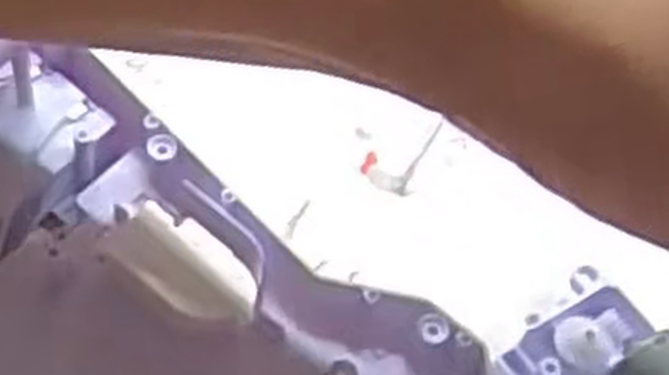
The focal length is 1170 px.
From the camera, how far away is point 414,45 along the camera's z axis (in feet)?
0.628

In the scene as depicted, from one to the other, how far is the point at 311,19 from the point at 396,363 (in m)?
0.104

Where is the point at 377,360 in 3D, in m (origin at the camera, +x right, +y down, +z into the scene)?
(0.010, 0.040, 0.272)

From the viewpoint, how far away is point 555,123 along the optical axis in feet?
0.623

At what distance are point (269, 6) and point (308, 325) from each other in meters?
0.098

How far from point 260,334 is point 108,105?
70mm

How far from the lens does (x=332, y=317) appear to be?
0.891 ft

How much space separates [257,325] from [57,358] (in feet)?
0.152

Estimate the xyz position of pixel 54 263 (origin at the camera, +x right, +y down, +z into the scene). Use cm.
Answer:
(-6.6, 1.8, 27.2)

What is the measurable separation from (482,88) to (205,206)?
0.102m

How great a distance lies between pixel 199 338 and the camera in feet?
0.883

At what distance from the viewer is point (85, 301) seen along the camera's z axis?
270mm

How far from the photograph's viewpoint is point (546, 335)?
0.286 metres

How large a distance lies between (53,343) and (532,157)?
0.404 ft

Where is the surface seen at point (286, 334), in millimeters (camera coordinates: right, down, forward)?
(-11, 34, 271)

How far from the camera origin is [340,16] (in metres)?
0.192

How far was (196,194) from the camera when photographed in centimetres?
27.5

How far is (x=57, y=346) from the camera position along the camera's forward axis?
262mm
